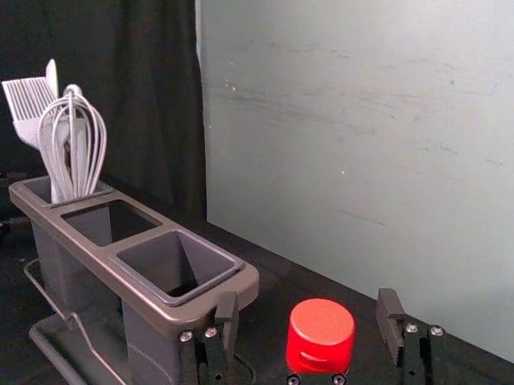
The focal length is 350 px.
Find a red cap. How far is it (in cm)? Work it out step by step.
Location: (321, 330)
Opposite edges: (287, 336), (355, 339)
Apparent size = √((355 - 287)² + (339 - 336)²) = 68 px
Actual size ≈ 2.9 cm
Depth = focal length × actual size / apparent size = 350 × 2.9 / 68 = 14.9 cm
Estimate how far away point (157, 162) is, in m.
0.99
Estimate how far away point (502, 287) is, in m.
0.63
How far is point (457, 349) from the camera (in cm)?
36.7
